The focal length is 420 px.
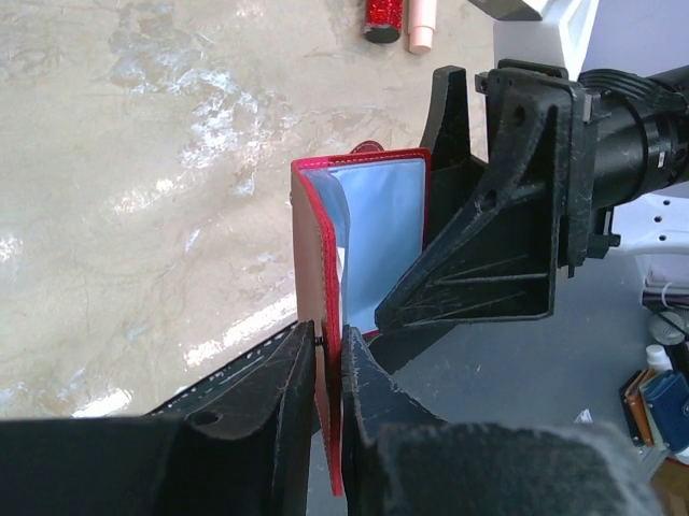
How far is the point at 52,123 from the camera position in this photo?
12.92 inches

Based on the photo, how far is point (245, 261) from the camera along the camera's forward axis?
402 millimetres

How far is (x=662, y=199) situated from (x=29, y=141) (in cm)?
55.5

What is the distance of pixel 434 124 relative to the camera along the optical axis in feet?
0.72

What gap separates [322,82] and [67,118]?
0.769 ft

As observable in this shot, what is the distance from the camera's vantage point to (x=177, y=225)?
373 millimetres

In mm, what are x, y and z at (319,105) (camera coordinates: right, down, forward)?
(-33, -162, 434)

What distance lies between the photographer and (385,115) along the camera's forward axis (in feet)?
1.55

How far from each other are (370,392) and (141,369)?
34.0 cm

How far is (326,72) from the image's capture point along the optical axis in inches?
17.22

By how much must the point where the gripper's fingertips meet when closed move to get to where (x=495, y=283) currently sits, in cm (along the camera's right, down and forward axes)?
(7.4, -1.4, 4.4)

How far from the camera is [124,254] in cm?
35.4

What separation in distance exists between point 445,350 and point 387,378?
43.7cm

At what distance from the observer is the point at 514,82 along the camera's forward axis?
0.17m

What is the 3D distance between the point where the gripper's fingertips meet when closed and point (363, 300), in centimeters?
7.3

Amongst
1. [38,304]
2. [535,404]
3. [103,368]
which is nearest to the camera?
[38,304]

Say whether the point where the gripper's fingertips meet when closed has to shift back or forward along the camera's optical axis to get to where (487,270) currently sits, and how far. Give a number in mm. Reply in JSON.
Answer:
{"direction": "forward", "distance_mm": 41}

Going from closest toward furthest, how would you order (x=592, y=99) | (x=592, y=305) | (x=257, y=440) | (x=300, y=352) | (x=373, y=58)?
1. (x=257, y=440)
2. (x=300, y=352)
3. (x=592, y=99)
4. (x=373, y=58)
5. (x=592, y=305)

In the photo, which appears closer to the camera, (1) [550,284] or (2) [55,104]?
(1) [550,284]

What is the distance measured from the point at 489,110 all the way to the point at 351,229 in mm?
87

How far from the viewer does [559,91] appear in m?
0.15

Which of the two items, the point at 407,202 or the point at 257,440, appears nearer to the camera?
the point at 257,440

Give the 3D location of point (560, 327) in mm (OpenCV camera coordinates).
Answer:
(306, 96, 610)

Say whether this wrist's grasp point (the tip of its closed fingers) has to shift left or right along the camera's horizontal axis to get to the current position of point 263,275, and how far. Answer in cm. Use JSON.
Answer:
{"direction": "left", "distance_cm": 7.8}

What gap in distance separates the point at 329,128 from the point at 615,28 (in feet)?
1.52

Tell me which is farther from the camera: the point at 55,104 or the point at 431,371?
the point at 431,371

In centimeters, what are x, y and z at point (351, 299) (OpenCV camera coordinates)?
(0.0, 1.9, 21.6)
